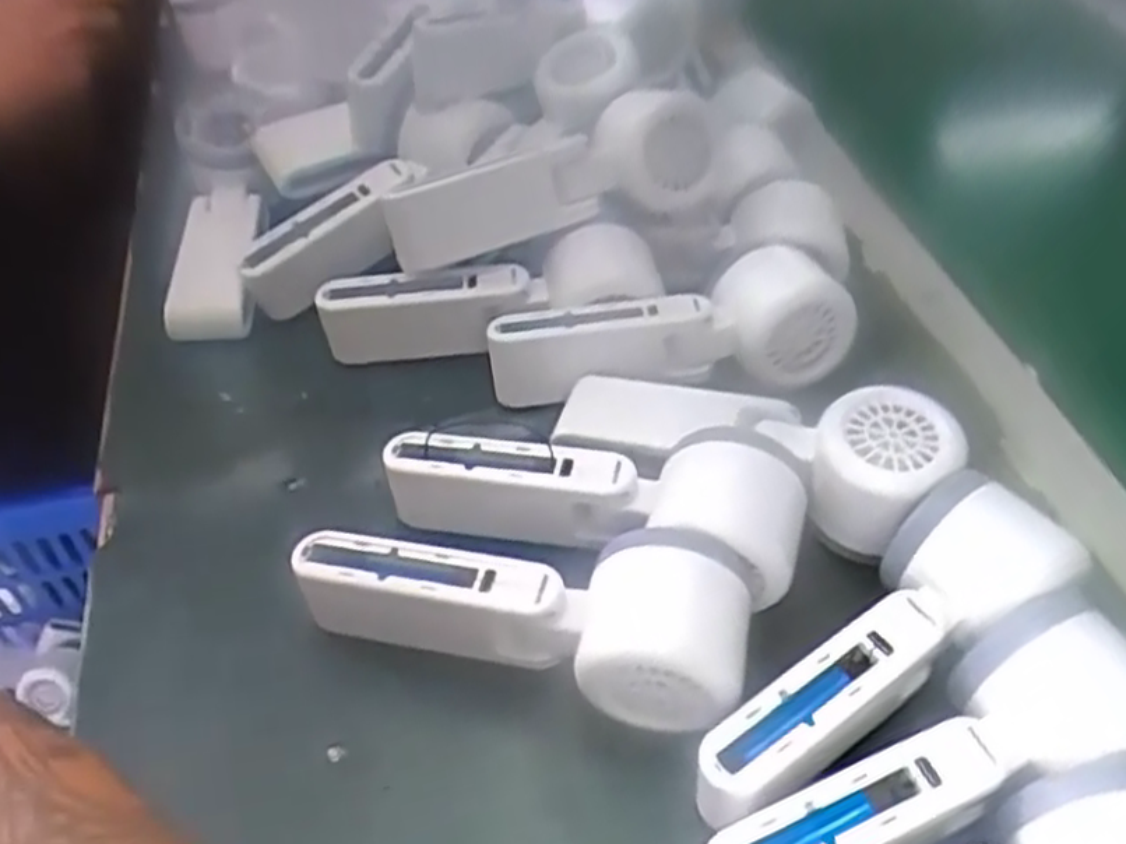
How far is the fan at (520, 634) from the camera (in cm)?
36.4
